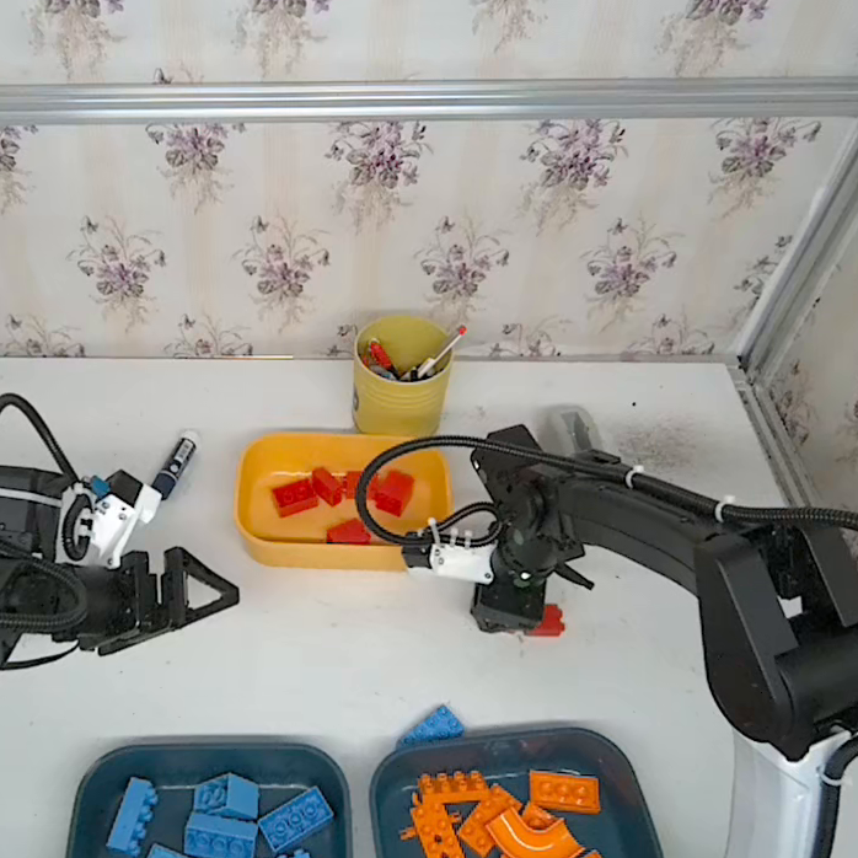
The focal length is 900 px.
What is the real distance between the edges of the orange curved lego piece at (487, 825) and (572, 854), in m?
0.08
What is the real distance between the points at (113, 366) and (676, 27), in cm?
79.0
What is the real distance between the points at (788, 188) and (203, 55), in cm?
71.6
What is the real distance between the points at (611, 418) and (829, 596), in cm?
63.4
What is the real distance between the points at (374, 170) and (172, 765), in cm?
70.6
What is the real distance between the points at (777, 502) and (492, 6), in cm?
68.1
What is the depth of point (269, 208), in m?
1.12
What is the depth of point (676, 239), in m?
1.16
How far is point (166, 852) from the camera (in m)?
0.81
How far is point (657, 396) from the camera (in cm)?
122.9
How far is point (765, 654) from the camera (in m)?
0.54
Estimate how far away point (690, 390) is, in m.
1.24
